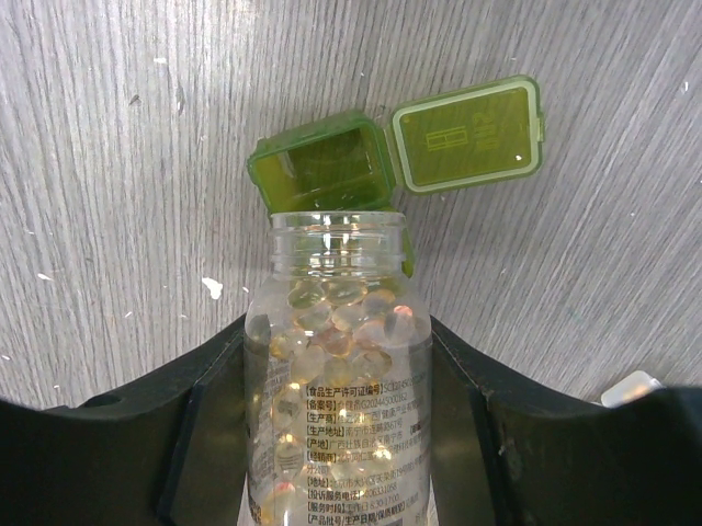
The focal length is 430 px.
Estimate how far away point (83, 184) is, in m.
0.144
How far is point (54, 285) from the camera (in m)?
0.164
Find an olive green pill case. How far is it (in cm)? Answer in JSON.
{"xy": [324, 164], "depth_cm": 14.2}
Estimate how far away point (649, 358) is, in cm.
22.0
